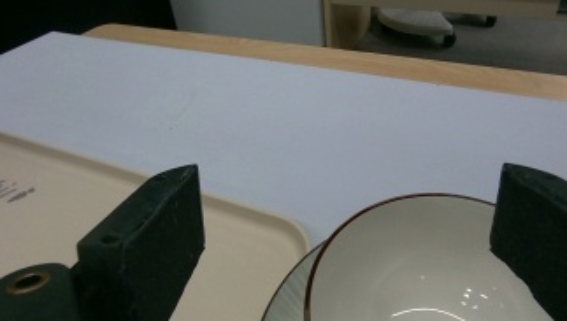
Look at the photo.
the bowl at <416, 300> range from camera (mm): 193
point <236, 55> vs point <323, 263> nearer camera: point <323, 263>
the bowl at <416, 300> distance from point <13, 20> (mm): 1264
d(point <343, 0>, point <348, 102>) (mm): 1161
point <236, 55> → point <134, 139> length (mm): 218
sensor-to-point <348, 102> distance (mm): 377
